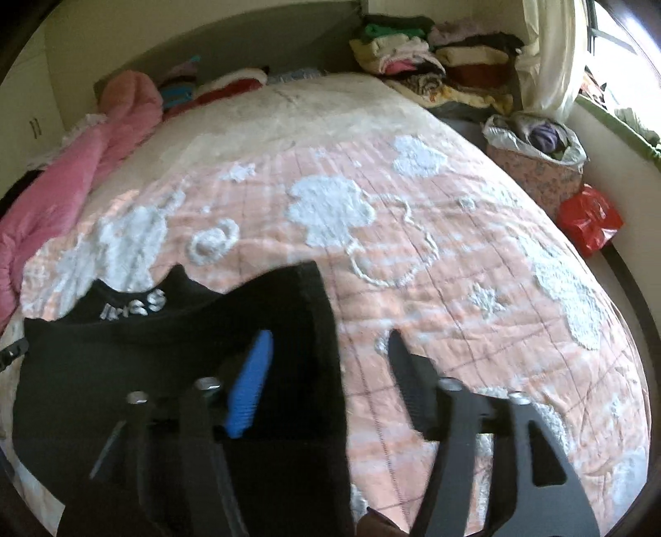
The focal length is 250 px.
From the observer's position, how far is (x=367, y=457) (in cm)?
11.6

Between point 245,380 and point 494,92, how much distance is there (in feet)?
5.40

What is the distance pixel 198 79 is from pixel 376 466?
1.86 metres

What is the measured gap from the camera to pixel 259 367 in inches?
3.37

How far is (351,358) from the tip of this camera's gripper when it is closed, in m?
0.04

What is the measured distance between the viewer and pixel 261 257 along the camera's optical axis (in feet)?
0.75

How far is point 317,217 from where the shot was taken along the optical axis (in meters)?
0.26

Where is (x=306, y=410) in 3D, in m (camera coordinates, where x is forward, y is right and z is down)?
(0.122, -0.012, 0.075)

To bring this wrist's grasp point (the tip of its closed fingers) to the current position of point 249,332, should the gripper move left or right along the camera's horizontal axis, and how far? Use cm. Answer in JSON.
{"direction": "left", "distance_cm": 5.3}

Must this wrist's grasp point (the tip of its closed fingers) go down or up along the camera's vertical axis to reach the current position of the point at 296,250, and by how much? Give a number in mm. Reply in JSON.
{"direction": "up", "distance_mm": 56}

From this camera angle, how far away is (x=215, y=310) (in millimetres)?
170

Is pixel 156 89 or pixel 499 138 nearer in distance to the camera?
pixel 499 138

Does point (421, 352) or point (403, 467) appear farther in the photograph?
point (421, 352)

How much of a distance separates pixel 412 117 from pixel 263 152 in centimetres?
35.5

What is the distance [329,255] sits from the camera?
0.22 metres

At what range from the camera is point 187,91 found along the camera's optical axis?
3.533ft

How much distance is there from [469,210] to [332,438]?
0.26m

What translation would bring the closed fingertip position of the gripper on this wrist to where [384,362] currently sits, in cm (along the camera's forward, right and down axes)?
(2.7, 3.6, 2.3)

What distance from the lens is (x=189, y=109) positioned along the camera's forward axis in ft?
3.50

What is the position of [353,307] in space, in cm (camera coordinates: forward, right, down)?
(18.6, 1.9, 2.6)

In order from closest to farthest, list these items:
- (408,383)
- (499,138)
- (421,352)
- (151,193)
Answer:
(408,383), (421,352), (151,193), (499,138)

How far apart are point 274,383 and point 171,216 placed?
0.942ft

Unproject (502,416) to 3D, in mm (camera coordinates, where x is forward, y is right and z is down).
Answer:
(55, 54, 45)

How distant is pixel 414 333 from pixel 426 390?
104 mm

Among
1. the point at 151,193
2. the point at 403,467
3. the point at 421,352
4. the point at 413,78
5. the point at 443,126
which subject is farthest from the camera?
the point at 413,78

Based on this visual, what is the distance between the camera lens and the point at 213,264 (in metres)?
0.23

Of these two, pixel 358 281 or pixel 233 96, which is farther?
pixel 233 96
